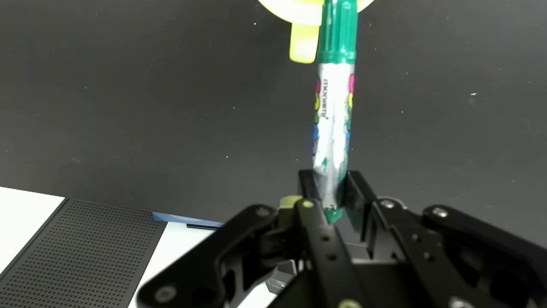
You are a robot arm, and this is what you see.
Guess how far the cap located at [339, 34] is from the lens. 14.6 cm
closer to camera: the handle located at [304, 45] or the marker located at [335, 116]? the marker
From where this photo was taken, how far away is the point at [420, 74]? 28.6 cm
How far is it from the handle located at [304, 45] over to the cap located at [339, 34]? 6.4 cm
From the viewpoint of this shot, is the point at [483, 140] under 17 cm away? no
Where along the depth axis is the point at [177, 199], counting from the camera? 43.4 cm
